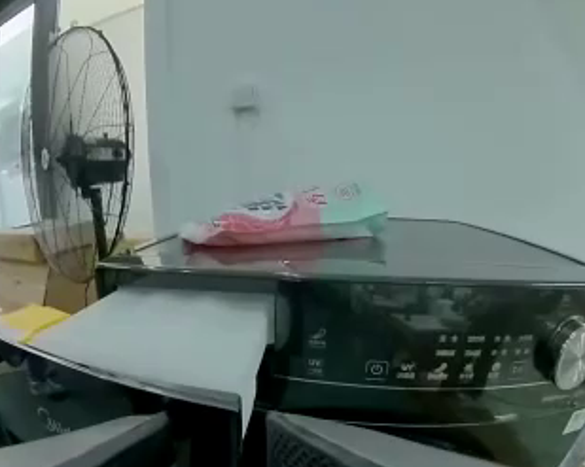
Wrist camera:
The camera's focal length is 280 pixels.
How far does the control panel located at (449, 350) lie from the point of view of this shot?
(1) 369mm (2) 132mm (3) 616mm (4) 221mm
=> 4
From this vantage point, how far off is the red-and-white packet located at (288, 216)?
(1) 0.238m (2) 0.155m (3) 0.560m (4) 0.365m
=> 4
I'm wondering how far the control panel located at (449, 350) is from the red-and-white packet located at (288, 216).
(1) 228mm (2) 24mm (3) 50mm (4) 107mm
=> 1
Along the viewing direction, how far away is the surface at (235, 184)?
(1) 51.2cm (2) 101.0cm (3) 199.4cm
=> 2
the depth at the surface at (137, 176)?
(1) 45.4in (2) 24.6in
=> 1
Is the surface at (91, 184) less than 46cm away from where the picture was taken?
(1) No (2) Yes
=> 1
